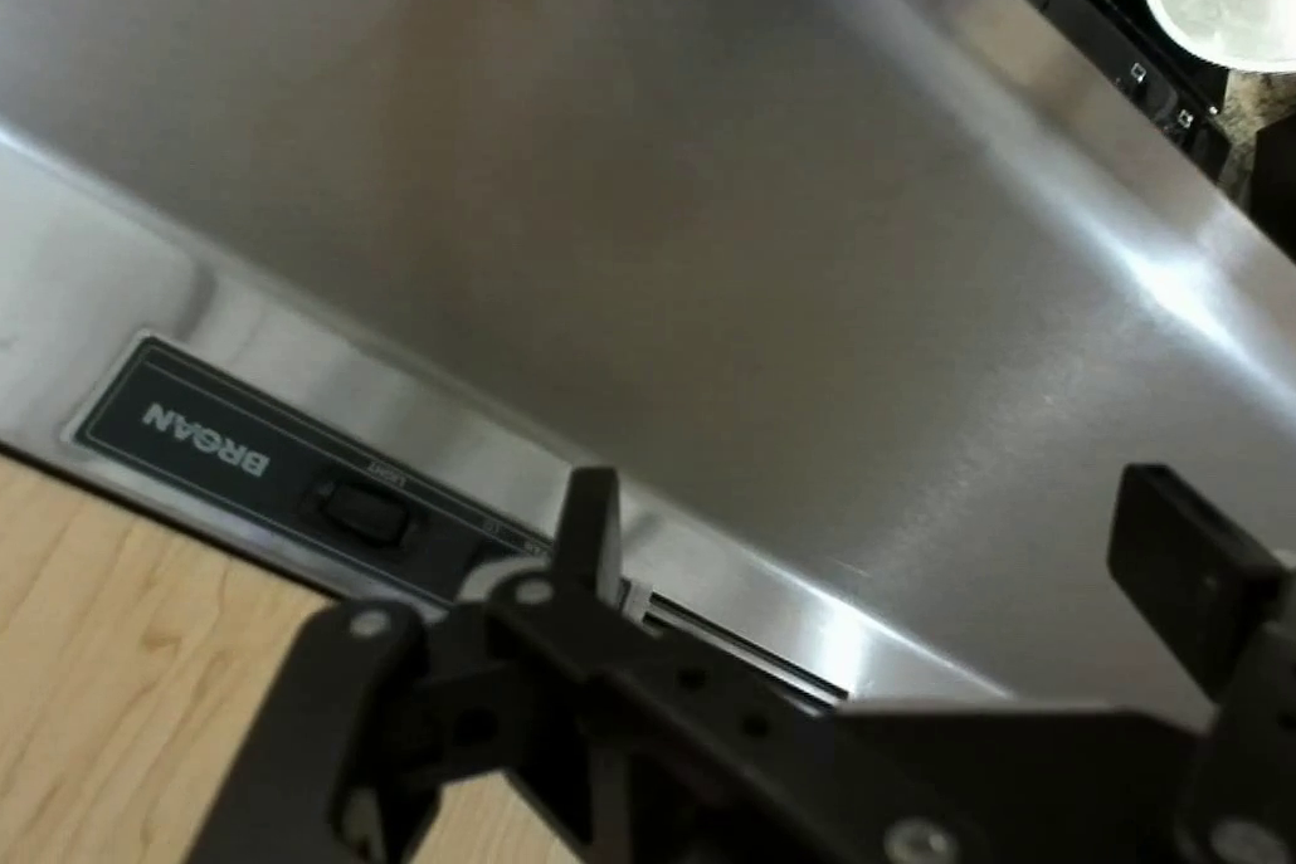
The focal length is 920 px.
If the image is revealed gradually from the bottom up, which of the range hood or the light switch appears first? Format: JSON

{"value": "the light switch"}

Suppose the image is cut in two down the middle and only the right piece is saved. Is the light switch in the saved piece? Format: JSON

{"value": "no"}

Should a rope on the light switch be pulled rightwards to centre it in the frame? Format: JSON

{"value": "yes"}

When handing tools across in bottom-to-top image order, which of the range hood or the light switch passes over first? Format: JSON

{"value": "the light switch"}

